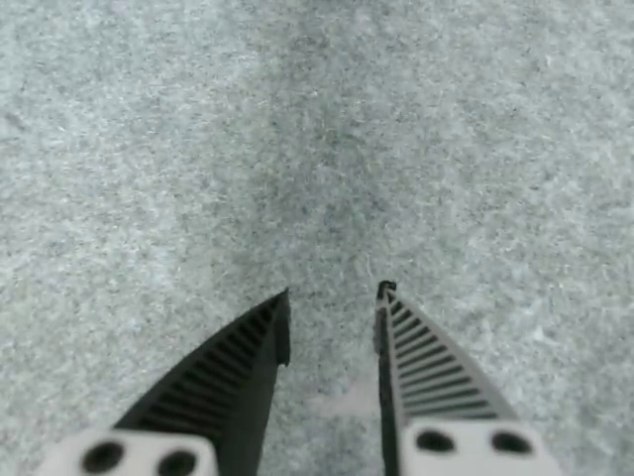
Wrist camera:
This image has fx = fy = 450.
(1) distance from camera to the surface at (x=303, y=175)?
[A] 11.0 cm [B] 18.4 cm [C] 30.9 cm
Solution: B
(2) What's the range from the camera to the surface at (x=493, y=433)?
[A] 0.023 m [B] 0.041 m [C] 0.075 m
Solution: C
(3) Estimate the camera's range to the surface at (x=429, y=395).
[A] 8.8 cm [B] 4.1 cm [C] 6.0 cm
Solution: A
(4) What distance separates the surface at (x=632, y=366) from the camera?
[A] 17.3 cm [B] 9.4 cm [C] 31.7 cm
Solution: A
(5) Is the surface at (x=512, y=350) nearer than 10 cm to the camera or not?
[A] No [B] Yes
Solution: A
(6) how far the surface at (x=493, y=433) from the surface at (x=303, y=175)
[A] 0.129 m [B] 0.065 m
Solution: A
